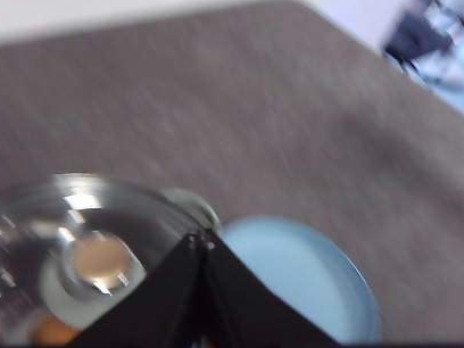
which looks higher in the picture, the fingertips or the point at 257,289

the fingertips

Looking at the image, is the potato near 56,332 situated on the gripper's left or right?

left

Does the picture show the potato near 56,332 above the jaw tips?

no

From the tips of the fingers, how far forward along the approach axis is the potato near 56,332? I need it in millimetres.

203 mm

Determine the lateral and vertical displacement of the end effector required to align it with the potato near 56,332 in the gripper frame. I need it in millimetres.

left: 110 mm, down: 202 mm

